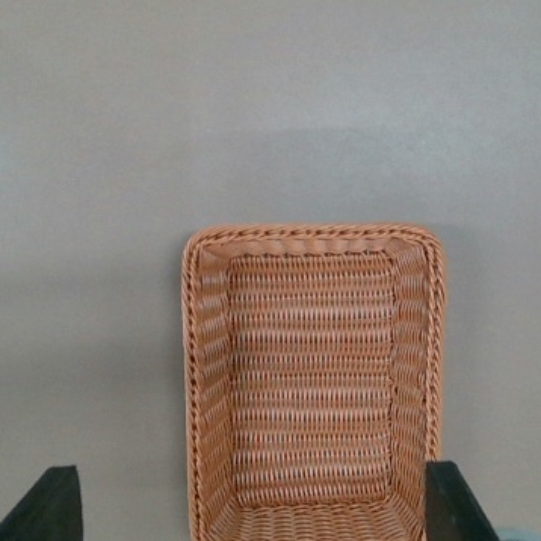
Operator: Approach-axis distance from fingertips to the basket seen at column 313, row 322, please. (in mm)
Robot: 433 mm in the pointing direction.
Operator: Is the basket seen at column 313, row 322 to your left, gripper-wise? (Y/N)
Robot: N
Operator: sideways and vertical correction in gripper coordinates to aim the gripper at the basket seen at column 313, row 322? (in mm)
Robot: It's 37 mm to the right and 54 mm down in the gripper's frame.
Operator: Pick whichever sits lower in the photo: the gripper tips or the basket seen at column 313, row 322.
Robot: In the photo, the gripper tips appear lower than the basket seen at column 313, row 322.
